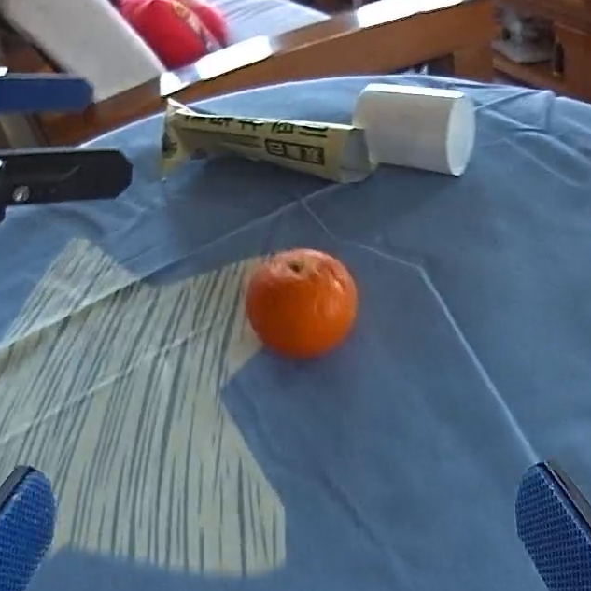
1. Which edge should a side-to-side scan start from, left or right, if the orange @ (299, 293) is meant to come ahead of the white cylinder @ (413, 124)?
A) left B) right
A)
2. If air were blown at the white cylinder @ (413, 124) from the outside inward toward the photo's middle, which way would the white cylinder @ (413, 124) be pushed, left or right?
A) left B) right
A)
